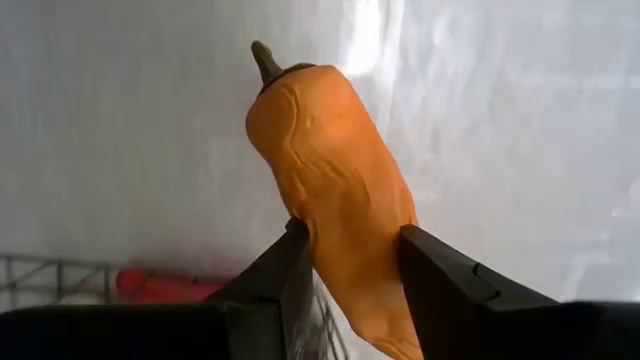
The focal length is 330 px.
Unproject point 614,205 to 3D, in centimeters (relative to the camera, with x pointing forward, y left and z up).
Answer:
(25.4, -23.1, -1.8)

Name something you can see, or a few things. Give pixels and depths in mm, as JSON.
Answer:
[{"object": "orange carrot", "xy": [335, 190], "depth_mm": 97}]

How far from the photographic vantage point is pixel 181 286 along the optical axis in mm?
216

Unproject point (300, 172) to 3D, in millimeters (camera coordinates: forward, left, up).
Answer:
(97, 7, 3)

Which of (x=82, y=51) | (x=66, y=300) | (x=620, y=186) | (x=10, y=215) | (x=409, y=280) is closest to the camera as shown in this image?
(x=409, y=280)

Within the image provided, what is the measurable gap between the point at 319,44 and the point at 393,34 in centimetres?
4.4

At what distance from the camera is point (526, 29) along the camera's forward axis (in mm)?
197

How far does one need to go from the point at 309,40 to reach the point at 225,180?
3.87 inches

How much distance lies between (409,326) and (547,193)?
0.649 feet

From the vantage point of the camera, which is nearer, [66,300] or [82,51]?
[82,51]

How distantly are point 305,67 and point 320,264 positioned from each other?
63 millimetres

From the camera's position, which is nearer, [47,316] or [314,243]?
[47,316]

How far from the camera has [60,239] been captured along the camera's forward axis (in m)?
0.20

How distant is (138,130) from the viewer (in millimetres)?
187

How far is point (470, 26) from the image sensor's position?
0.19m

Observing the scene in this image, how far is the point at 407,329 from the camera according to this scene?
10.8 centimetres

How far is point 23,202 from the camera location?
0.19 metres

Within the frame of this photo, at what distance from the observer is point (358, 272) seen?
0.10 m
